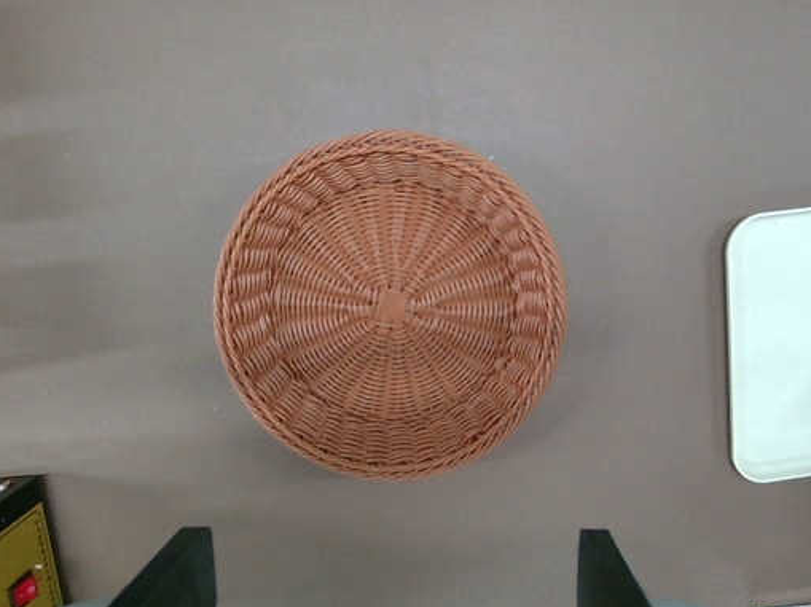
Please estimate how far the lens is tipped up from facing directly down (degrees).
8

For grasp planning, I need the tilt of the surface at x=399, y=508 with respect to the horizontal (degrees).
0

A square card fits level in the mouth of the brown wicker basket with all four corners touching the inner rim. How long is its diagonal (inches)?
11

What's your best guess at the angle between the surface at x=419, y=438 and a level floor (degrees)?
54

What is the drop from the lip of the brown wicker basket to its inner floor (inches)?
2

